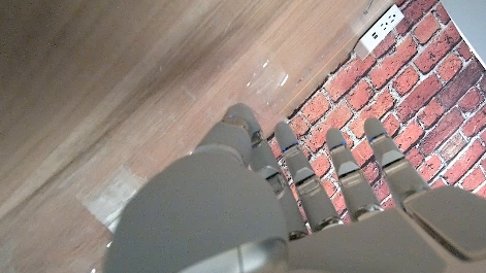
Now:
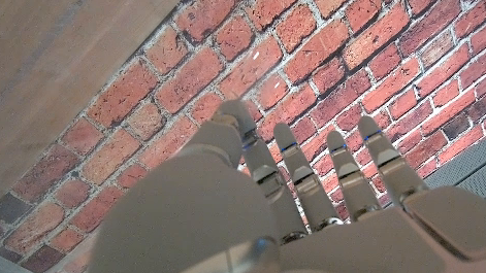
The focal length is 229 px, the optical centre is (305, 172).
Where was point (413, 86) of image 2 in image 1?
[440, 176]
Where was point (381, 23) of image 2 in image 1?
[402, 135]
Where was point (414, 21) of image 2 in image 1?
[427, 130]
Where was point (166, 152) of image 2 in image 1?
hidden
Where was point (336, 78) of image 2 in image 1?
[373, 177]
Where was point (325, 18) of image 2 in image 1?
[359, 138]
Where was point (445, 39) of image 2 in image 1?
[457, 139]
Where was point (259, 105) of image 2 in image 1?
hidden
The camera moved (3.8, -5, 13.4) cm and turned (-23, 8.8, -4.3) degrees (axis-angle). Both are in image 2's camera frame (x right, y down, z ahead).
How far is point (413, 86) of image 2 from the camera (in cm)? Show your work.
In image 1: (440, 176)
Lens distortion: small, but non-square pixels can throw off triangulation
Depth by eye ≈ 68.0 cm
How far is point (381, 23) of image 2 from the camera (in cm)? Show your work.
In image 1: (402, 135)
Lens distortion: small, but non-square pixels can throw off triangulation
Depth by eye ≈ 58.1 cm
